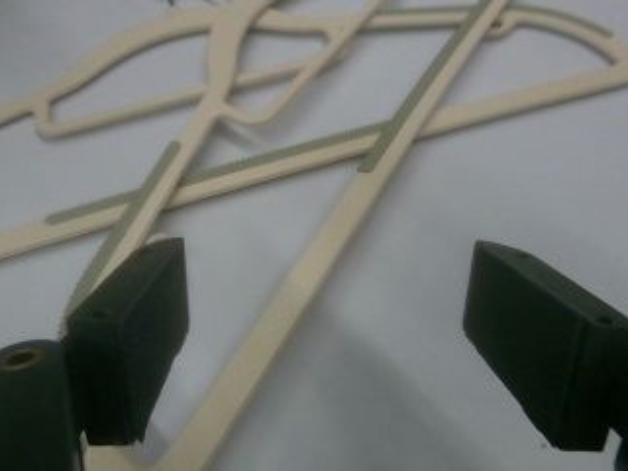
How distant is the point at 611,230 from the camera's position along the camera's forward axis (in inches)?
6.83

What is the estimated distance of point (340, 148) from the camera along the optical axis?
0.187 meters

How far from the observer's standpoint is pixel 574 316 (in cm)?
7.1

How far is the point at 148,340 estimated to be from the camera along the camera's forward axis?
0.242 feet

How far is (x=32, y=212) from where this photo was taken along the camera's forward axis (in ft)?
0.560

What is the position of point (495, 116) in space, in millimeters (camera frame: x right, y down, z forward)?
(83, -54, 200)

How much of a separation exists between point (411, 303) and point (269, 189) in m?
0.073

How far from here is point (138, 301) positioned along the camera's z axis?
0.070 metres

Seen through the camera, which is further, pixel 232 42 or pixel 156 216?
pixel 232 42

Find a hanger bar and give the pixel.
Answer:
(295,295)

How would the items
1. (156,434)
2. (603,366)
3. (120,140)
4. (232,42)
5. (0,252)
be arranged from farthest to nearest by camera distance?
(232,42)
(120,140)
(0,252)
(156,434)
(603,366)

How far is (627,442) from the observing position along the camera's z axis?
0.221ft

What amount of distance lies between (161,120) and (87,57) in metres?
0.064

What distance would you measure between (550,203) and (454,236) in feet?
0.146

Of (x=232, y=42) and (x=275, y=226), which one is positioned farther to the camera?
(x=232, y=42)

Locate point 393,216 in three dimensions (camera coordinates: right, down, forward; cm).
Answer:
(3.2, -0.7, 17.4)

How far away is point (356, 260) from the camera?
0.164m

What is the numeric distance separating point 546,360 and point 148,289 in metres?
0.071
